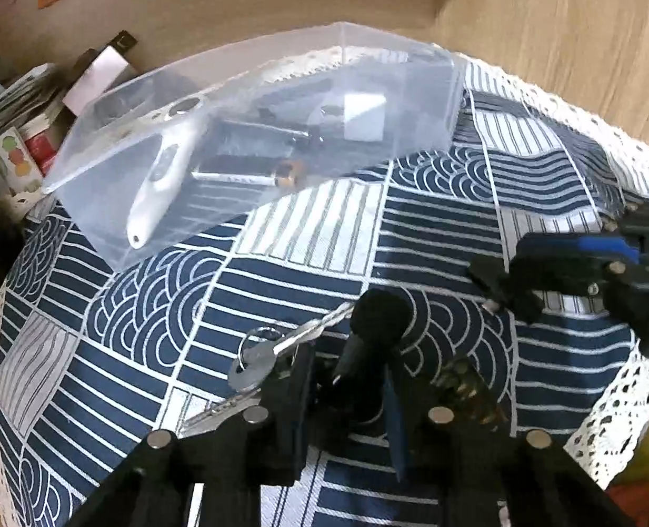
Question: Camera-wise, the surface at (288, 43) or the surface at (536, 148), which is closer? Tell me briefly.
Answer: The surface at (536, 148) is the nearer one.

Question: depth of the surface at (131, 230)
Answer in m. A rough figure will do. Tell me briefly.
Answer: I'd say 0.15m.

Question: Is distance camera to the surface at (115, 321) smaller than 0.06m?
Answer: no

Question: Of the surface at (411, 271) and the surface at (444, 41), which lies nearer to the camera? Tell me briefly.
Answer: That would be the surface at (411, 271).

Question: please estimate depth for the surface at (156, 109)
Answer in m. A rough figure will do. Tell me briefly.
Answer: Estimated at 0.25m.

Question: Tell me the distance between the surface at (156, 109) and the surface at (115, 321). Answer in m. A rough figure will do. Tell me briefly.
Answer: roughly 0.21m

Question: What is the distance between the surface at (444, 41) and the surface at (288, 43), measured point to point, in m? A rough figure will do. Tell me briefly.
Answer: approx 0.28m

